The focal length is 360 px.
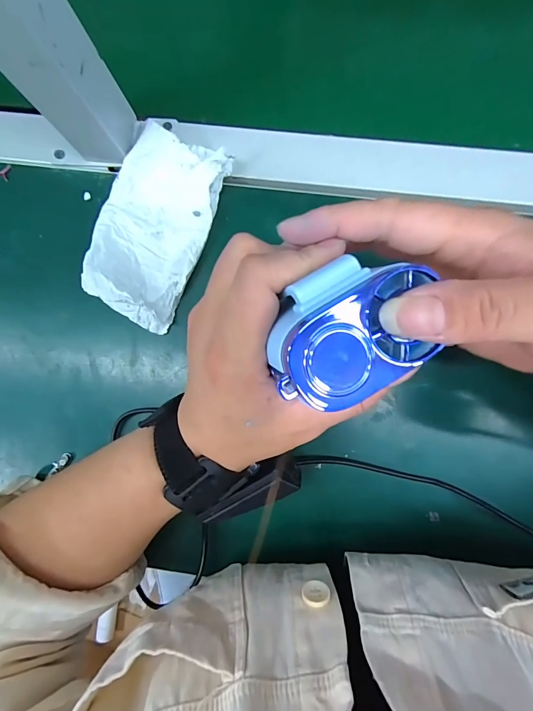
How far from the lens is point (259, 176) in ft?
0.900

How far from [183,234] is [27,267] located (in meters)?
0.131

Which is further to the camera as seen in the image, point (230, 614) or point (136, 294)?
point (136, 294)

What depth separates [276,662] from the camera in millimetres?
166

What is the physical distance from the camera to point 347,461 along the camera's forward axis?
0.264 meters

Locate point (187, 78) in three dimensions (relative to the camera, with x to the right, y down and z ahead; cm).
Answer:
(-13.7, -48.3, 62.2)

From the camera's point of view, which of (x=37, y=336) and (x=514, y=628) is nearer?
(x=514, y=628)

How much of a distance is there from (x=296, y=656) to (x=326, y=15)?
0.822 meters

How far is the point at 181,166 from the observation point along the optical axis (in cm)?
26.8

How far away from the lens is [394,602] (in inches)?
7.04

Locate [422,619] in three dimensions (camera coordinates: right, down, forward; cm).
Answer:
(7.5, 12.6, 17.0)

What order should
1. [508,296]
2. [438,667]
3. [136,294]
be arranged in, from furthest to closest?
[136,294] > [438,667] > [508,296]

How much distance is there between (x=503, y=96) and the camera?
1.998ft

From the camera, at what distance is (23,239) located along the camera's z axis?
0.933ft

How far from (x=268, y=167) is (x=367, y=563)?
0.279 m

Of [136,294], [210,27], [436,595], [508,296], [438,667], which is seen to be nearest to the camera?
[508,296]

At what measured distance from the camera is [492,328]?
115 millimetres

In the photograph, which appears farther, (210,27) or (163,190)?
(210,27)

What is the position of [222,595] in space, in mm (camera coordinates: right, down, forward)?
(-25, 134, 199)

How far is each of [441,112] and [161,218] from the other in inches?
25.77

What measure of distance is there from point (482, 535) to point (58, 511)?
0.885 feet

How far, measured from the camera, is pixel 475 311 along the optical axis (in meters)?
0.115

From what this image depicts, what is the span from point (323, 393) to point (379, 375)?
0.91 inches
